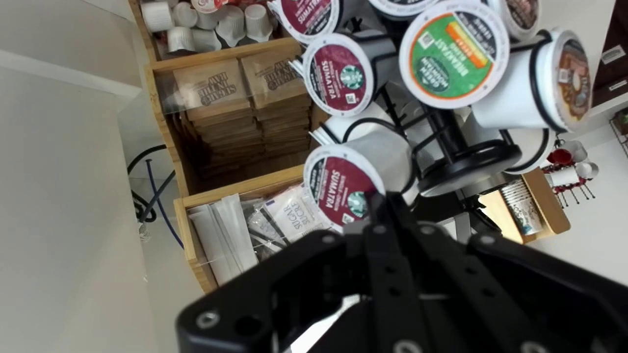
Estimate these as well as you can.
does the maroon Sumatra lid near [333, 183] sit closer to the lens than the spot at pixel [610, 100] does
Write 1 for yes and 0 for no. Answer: 1
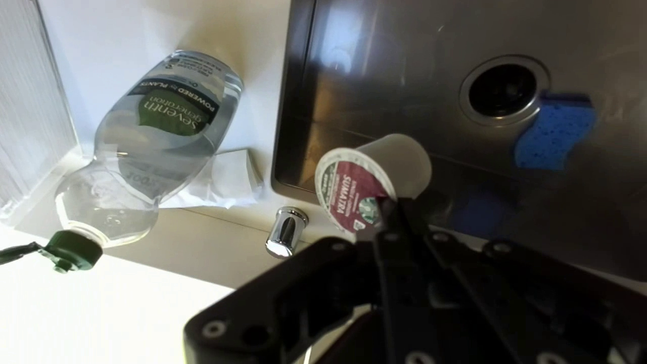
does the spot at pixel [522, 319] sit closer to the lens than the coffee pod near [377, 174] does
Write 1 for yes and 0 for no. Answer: 1
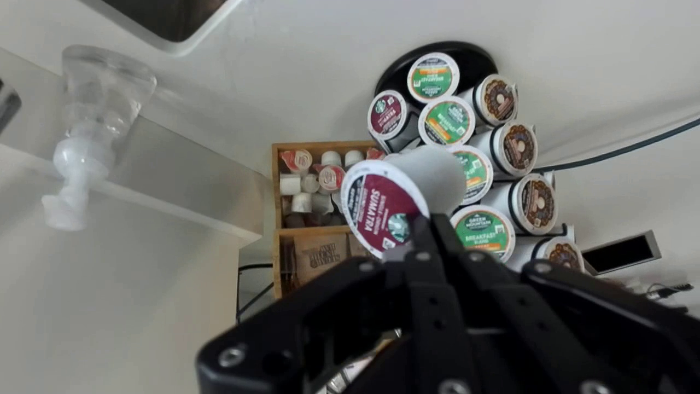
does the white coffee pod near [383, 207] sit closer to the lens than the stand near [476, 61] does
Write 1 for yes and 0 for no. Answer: 1
